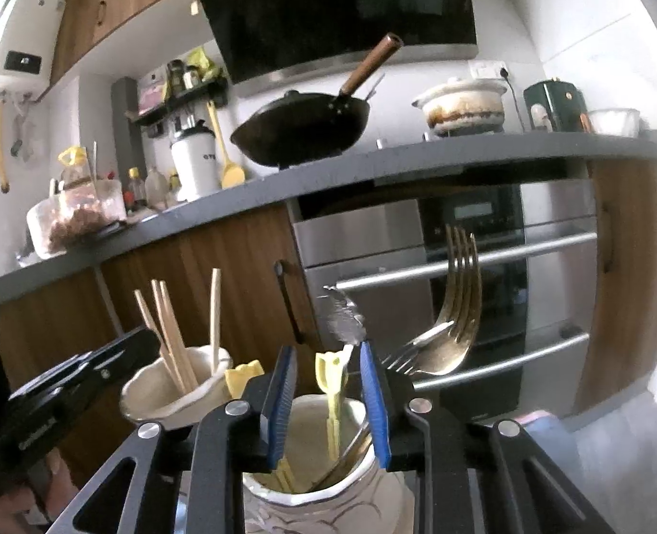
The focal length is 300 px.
Input: what depth is pixel (235, 360) at
Output: Estimated at 54.4 cm.
Input: Need depth of pixel (266, 41) from the camera.
Output: It's roughly 76.8 cm from the lens.
Input: Pick the nearer of pixel (537, 192) and pixel (403, 109).
Output: It's pixel (537, 192).
Input: What is the depth value of pixel (118, 426)?
Output: Around 47.5 cm.
Input: Find the depth of pixel (104, 220).
Output: Maybe 47.7 cm.
Input: From the viewpoint of this shot, is pixel (228, 285) under 100 cm away? (Y/N)
Output: Y
